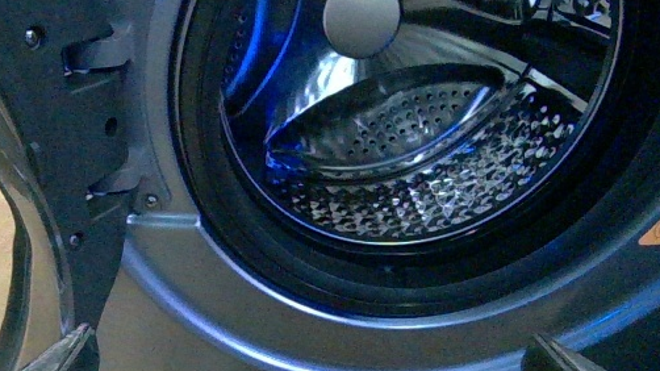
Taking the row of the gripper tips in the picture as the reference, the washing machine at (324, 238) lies above it.
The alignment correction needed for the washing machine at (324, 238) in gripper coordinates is 0.055 m to the right and 0.176 m down.
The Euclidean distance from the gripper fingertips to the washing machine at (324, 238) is 0.407 m.
